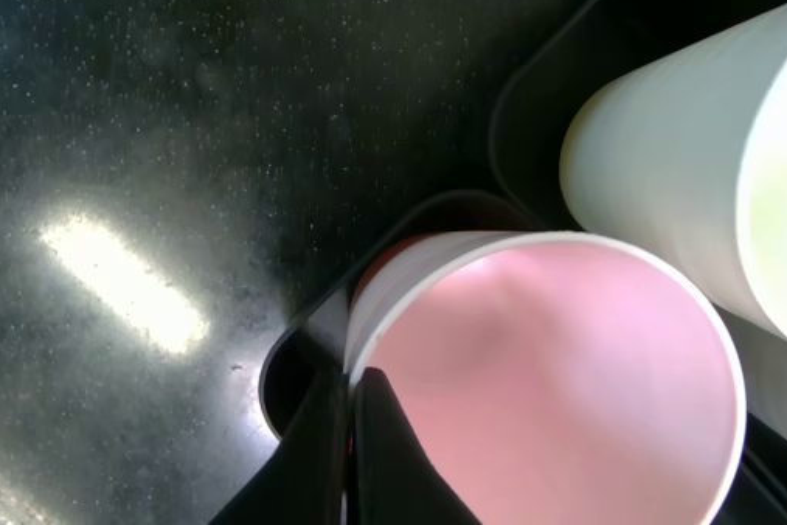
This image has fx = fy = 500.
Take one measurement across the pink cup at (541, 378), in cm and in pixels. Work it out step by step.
Actual size ≈ 7.1 cm
Edges: (348, 378), (742, 378)
Size in the image = 742 − 348 = 394 px
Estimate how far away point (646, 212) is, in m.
0.111
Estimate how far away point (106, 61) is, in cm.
15.6
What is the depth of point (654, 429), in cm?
10.3
